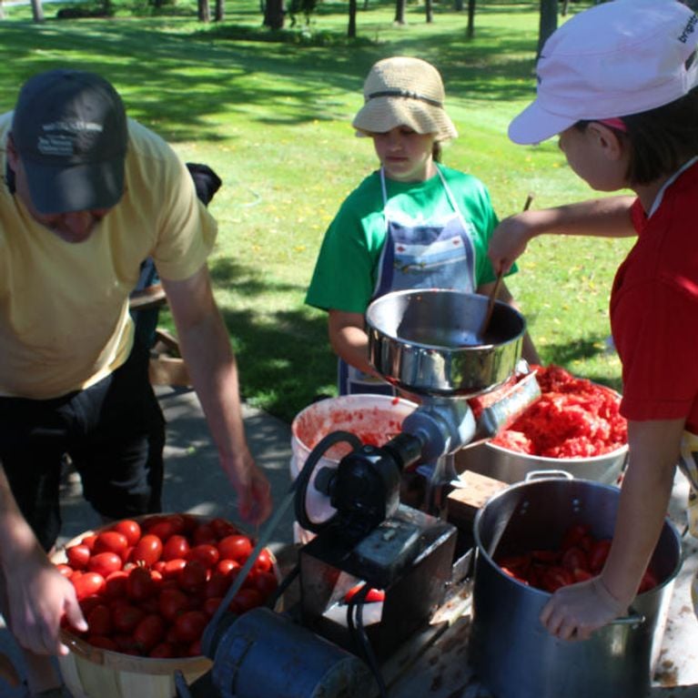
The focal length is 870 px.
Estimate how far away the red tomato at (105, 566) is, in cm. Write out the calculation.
Edges: (88, 565), (122, 565)
Actual size ≈ 8.9 cm
Apparent size = 122 - 88 = 34 px
Depth = focal length * actual size / apparent size = 870 * 8.9 / 34 = 227.7 cm
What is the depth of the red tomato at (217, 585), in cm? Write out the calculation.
Edges: (231, 573), (219, 601)
Actual size ≈ 7.7 cm
Apparent size = sqrt((231 - 219)^2 + (601 - 573)^2) = 30 px
Depth = focal length * actual size / apparent size = 870 * 7.7 / 30 = 223.3 cm
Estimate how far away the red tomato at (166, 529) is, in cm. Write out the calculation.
Edges: (149, 527), (183, 527)
Actual size ≈ 9.2 cm
Apparent size = 183 - 149 = 34 px
Depth = focal length * actual size / apparent size = 870 * 9.2 / 34 = 235.4 cm
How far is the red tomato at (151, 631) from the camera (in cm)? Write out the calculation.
Edges: (160, 616), (136, 649)
Actual size ≈ 9.9 cm
Apparent size = sqrt((160 - 136)^2 + (649 - 616)^2) = 41 px
Depth = focal length * actual size / apparent size = 870 * 9.9 / 41 = 210.1 cm
